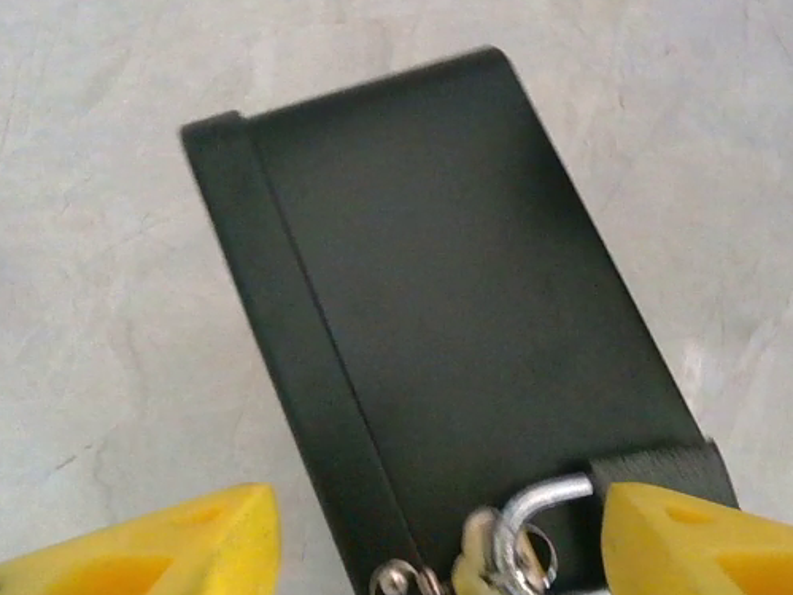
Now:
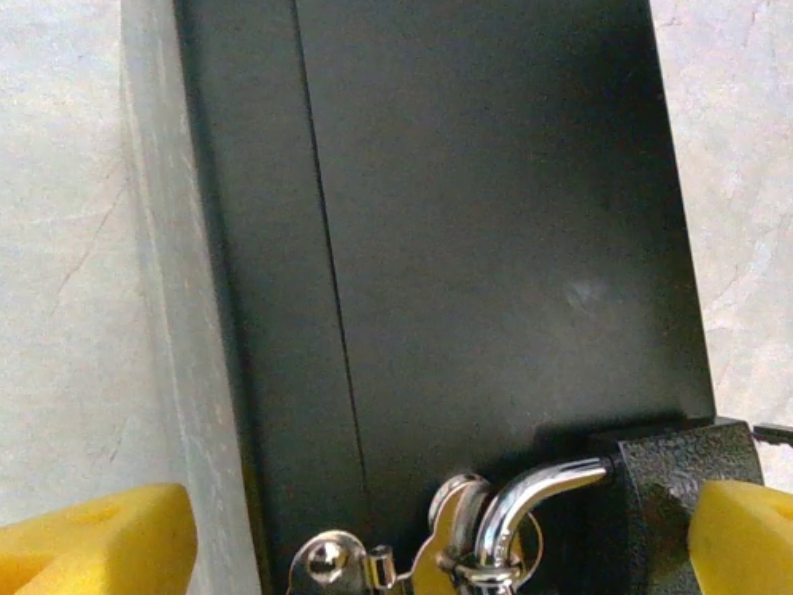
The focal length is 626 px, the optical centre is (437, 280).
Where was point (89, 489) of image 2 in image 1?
[292, 587]
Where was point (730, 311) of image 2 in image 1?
out of view
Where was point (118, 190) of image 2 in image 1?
[254, 349]
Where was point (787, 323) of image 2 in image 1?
out of view
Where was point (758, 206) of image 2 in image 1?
out of view
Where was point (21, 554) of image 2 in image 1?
on the gripper
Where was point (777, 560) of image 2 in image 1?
on the gripper
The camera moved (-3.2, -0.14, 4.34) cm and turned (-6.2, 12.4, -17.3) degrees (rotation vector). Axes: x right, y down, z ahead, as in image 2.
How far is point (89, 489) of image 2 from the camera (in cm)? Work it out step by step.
Same point in image 1: (292, 587)
Lens distortion: small
Corrected for the turn = (292, 587) rotated by (6.2, -12.4, 17.3) degrees = (69, 452)
Shift in y = 452 - 489 = -37 px
Pixels from centre = 452 - 280 = 172 px
Depth = (focal length * move down - pixels from centre * move ahead) / shift = (626 * (-0.14) - 172 * 4.34) / (-37) = (-87.64 - 746.48) / (-37) = -834.12 / (-37) = 22.5 cm
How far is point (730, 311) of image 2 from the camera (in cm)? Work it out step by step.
Same point in image 1: out of view, so can't triangulate
Estimated depth ~ 35.1 cm
